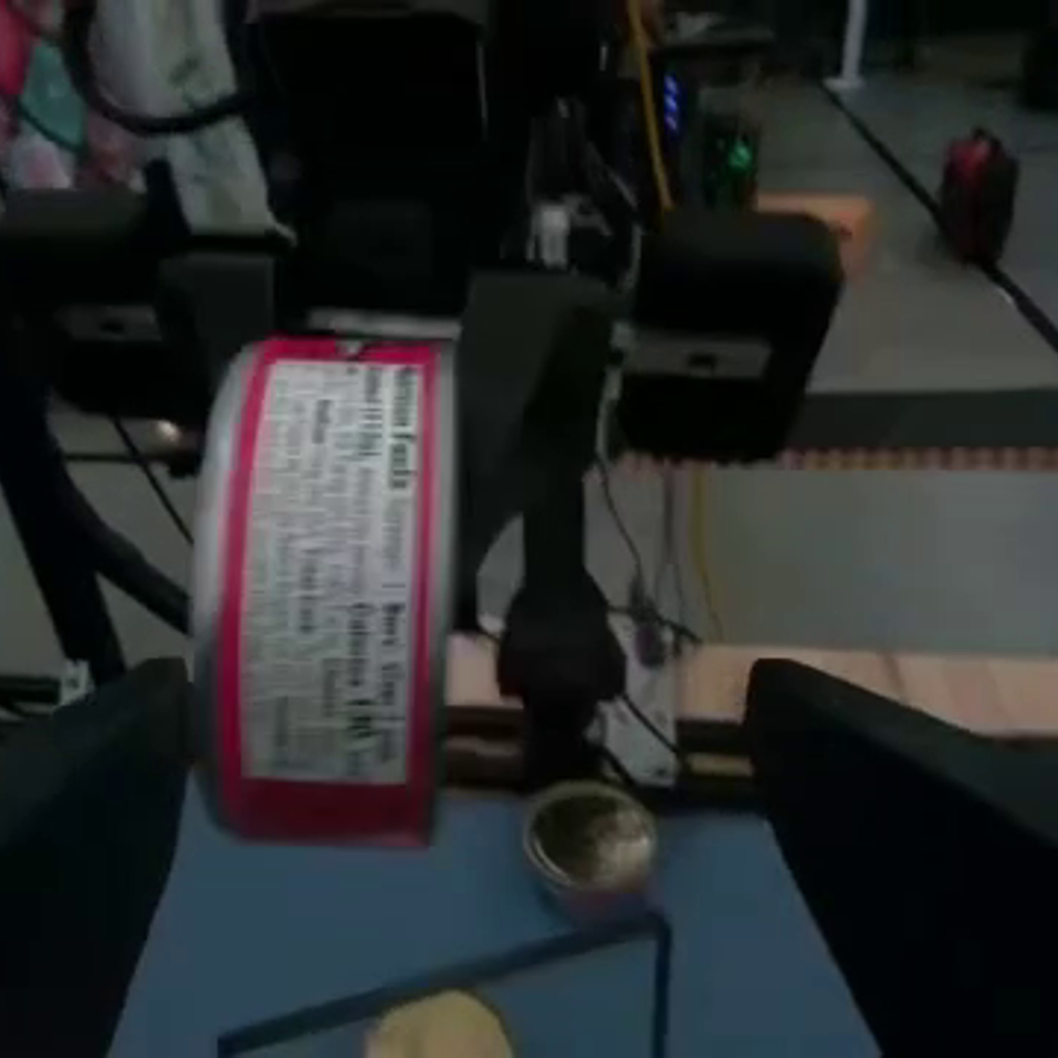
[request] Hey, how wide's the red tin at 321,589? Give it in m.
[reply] I'd estimate 0.030 meters.
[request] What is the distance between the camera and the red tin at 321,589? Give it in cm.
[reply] Roughly 11.3 centimeters from the viewpoint.
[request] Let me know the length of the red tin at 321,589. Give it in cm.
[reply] I'd put the red tin at 321,589 at 6.4 centimeters.
